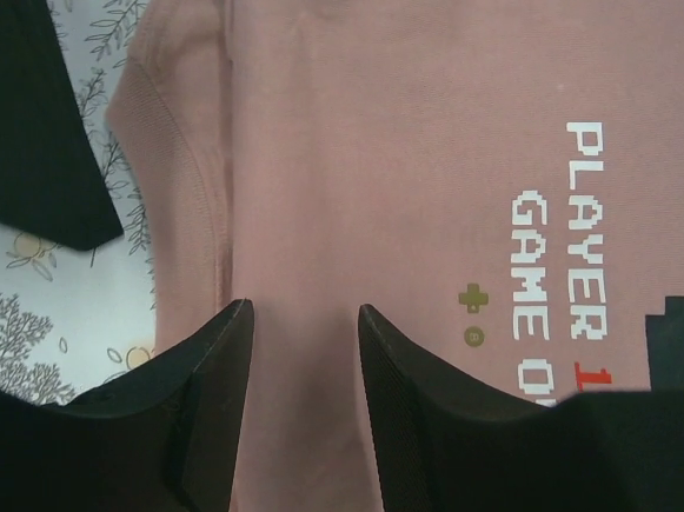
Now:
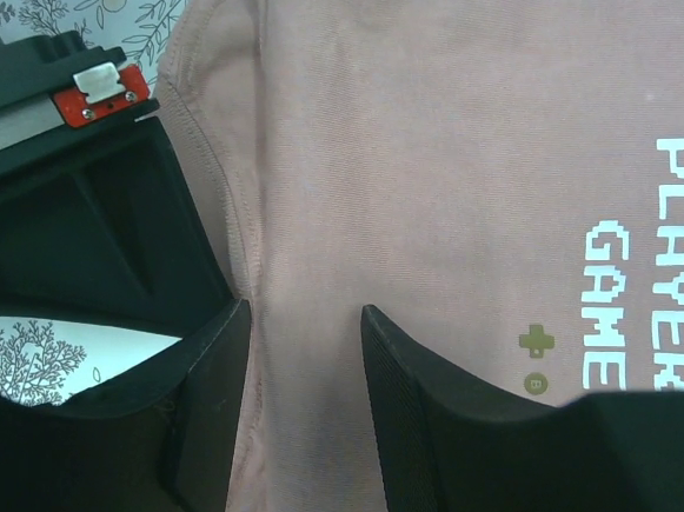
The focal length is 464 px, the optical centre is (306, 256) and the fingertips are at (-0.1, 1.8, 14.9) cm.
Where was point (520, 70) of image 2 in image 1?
[456, 60]
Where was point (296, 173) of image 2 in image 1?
[261, 148]
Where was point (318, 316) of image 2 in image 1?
[284, 285]
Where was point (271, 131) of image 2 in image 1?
[238, 110]
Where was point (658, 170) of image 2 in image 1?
[568, 148]
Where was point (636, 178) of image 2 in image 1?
[551, 154]
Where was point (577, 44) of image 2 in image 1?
[502, 40]
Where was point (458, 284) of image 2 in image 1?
[406, 248]
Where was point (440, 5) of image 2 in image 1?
[388, 0]
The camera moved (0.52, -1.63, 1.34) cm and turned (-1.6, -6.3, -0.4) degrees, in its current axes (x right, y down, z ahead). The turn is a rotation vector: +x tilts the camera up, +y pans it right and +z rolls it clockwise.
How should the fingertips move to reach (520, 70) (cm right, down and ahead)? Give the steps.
In image 1: (456, 60)
Lens distortion: small
Without the rotation = (456, 60) rotated by (1.6, 6.3, 0.4) degrees = (519, 37)
Disparity in y = 37 - 70 = -33 px
Pixels from centre = 37 - 256 = -219 px
Depth = (focal length · move down - pixels from centre · move ahead) / disparity = (464 · (-1.63) - (-219) · 1.34) / (-33) = (-756.32 - (-293.46)) / (-33) = -462.86 / (-33) = 14.0 cm
Right of the camera ≈ 6.6 cm
Down from the camera ≈ -5.7 cm
From the fingertips = (right, down, depth) - fingertips = (6.6, -5.7, 14.0) - (-0.1, 1.8, 14.9) = (6.7, -7.5, -0.9) cm
Between the fingers? no
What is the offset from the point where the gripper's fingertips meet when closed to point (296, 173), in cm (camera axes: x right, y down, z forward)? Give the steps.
In image 1: (261, 148)
Lens distortion: small
Without the rotation = (261, 148) rotated by (1.6, 6.3, 0.4) degrees = (313, 135)
Disparity in y = 135 - 173 = -38 px
Pixels from centre = 135 - 256 = -121 px
Depth = (focal length · move down - pixels from centre · move ahead) / disparity = (464 · (-1.63) - (-121) · 1.34) / (-38) = (-756.32 - (-162.14)) / (-38) = -594.18 / (-38) = 15.6 cm
Right of the camera = (x - centre x) · depth / focal length = (296 - 306) · 15.6 / 464 = -0.3 cm
Down from the camera = (y - centre y) · depth / focal length = (173 - 256) · 15.6 / 464 = -2.8 cm
From the fingertips = (right, down, depth) - fingertips = (-0.3, -2.8, 15.6) - (-0.1, 1.8, 14.9) = (-0.2, -4.6, 0.7) cm
Between the fingers? no
